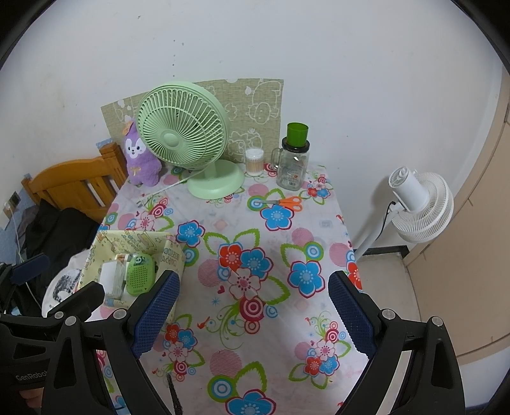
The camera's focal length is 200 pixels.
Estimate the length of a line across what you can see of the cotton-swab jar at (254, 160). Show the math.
Physical span ≈ 8.8 cm
Endpoints: (254, 147), (254, 176)
Span in pixels = 176 - 147 = 29 px
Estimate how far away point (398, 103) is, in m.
0.432
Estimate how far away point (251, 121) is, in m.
0.538
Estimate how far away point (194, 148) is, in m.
0.365
